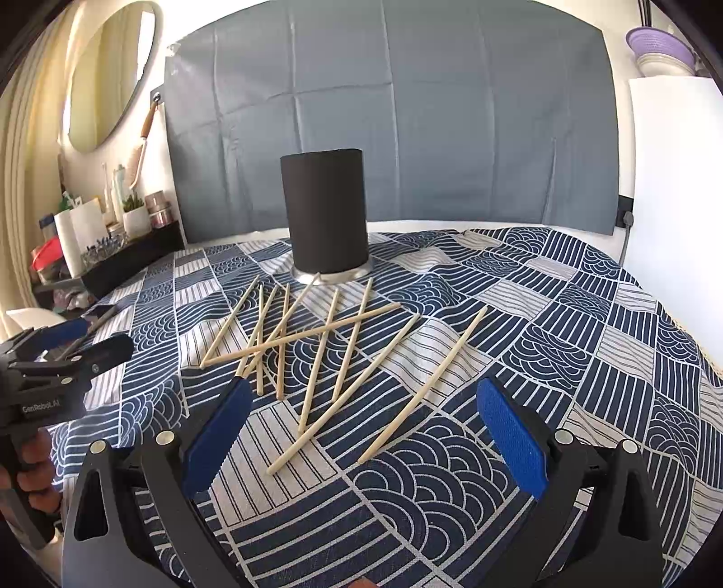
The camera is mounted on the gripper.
Query: The blue-and-white patterned tablecloth at (565,326) from the tall black cylinder holder at (326,211), distance in cm?
Result: ~30 cm
Query: depth of the blue-and-white patterned tablecloth at (565,326)
Measure in cm.
Result: The blue-and-white patterned tablecloth at (565,326) sits about 23 cm away.
Query: How much distance separates the camera from the tall black cylinder holder at (326,211) in cm?
Result: Roughly 31 cm.
Query: what is distance of the spot at (363,428) to the camera
Measure in cm.
Result: About 16 cm from the camera.
Query: Along the viewing direction, how far away is the spot at (184,196) in cm?
Result: Roughly 60 cm from the viewpoint.
Query: what is distance of the spot at (239,342) to the camera
Measure in cm.
Result: About 25 cm from the camera.
Query: The spot at (239,113) — depth in cm?
Result: 49 cm from the camera.
